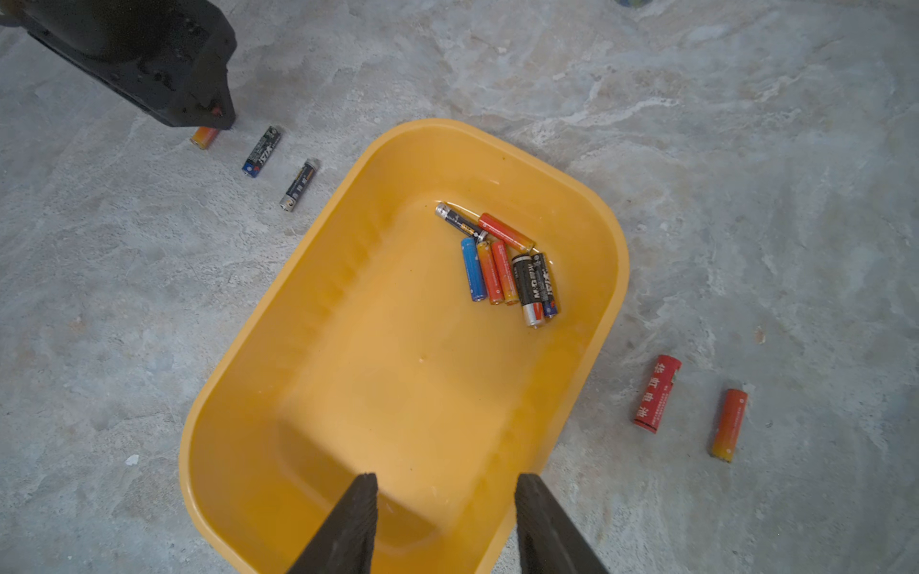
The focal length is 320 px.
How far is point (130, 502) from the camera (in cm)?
22.8
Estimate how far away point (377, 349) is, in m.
0.236
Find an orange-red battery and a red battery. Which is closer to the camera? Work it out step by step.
Orange-red battery: at (489, 271), depth ≈ 23.3 cm
Red battery: at (655, 397), depth ≈ 20.9 cm
Compare the depths: 20.9 < 23.3
Closer: red battery
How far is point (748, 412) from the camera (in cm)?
21.5
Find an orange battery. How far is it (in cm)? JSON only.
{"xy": [735, 399], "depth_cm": 20.9}
